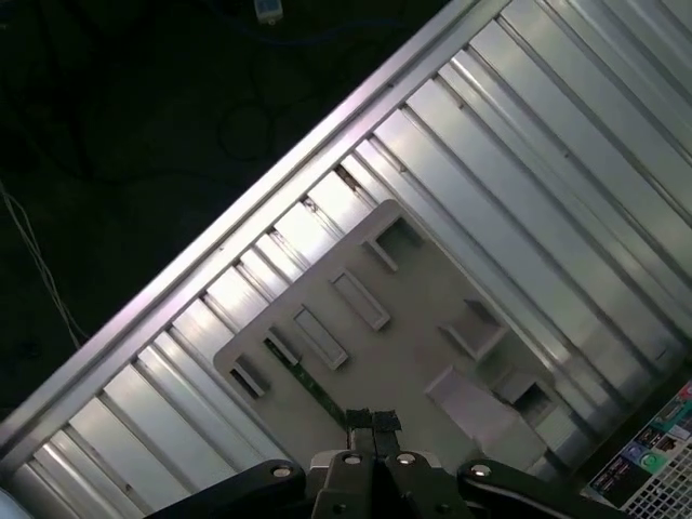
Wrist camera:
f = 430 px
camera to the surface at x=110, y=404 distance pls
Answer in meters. Roughly 0.362m from the viewpoint.
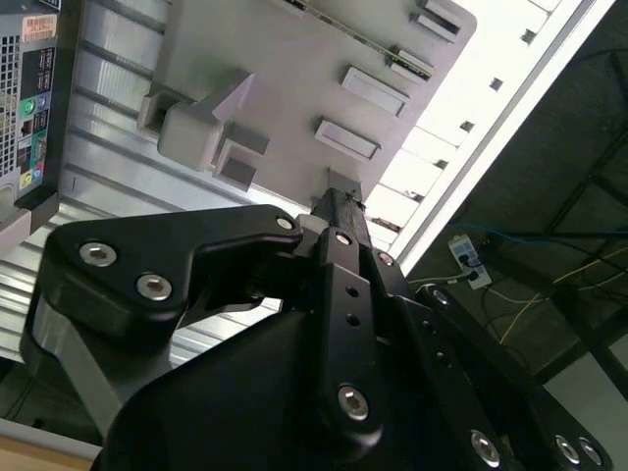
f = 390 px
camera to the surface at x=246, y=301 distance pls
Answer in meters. Roughly 0.109m from the viewpoint.
